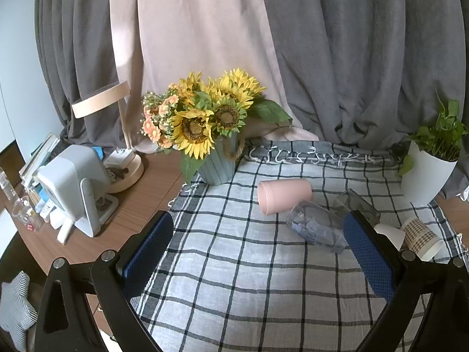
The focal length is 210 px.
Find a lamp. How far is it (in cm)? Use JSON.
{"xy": [124, 159], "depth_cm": 54.5}
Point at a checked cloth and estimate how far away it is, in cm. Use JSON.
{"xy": [237, 287], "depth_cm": 30.0}
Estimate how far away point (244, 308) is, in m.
0.27
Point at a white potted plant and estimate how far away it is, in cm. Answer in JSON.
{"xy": [429, 162], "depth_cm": 34.3}
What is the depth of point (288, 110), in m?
0.62
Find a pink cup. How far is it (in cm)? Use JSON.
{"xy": [278, 195], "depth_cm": 40.6}
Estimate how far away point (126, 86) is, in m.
0.44
